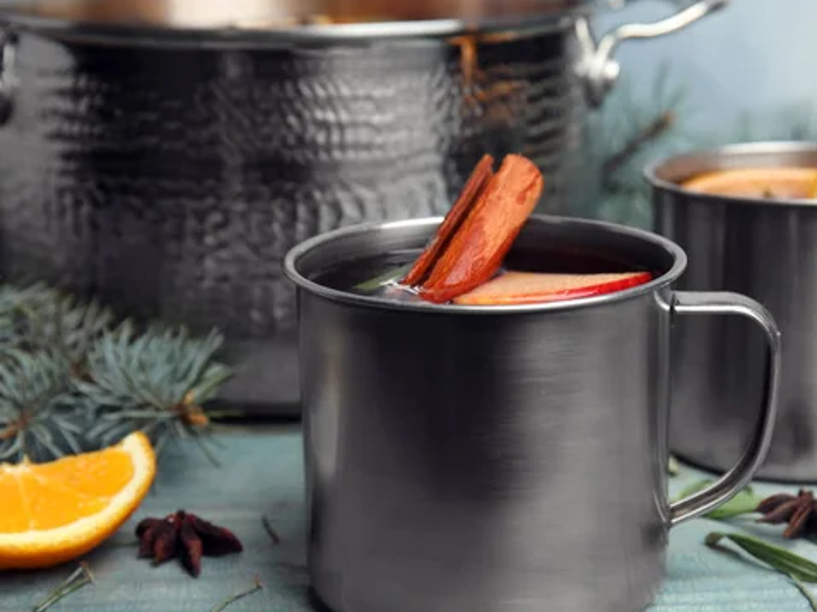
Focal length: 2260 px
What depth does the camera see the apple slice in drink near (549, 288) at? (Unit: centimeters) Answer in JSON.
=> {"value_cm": 49.7}
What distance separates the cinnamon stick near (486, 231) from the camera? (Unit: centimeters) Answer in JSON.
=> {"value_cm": 51.4}
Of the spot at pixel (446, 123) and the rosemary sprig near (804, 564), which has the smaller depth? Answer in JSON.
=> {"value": "rosemary sprig near (804, 564)"}
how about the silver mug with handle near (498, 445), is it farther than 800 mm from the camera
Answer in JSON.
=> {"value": false}
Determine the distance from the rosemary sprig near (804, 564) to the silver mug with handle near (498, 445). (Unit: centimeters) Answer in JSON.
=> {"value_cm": 8.9}
